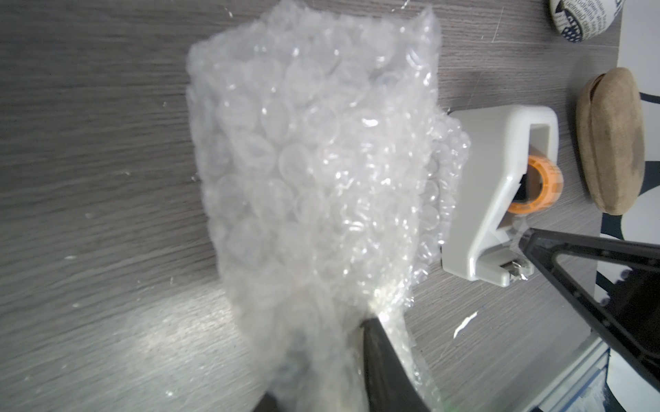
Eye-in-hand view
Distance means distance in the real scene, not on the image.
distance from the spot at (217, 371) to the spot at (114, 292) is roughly 2.4 inches
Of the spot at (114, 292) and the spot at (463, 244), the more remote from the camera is the spot at (463, 244).
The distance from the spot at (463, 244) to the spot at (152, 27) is 7.7 inches.
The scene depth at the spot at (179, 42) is 3.7 inches.
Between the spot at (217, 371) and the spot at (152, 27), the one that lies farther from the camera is the spot at (217, 371).
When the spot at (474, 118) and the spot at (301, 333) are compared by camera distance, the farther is the spot at (474, 118).
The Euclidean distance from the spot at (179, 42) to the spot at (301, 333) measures 4.6 inches.
